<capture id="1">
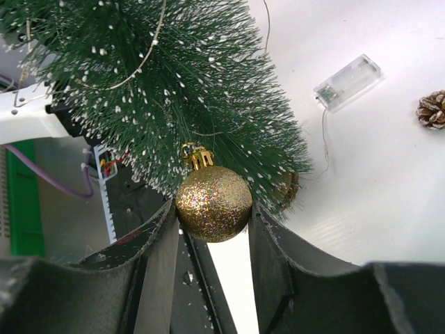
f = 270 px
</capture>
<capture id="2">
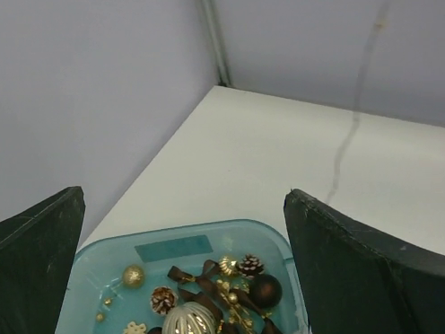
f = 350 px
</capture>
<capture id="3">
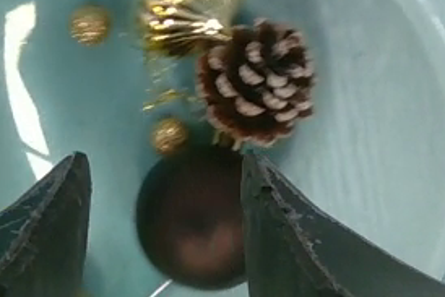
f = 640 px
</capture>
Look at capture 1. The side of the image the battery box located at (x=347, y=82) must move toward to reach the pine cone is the right.
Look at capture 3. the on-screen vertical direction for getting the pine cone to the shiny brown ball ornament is down
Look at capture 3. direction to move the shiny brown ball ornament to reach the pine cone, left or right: right
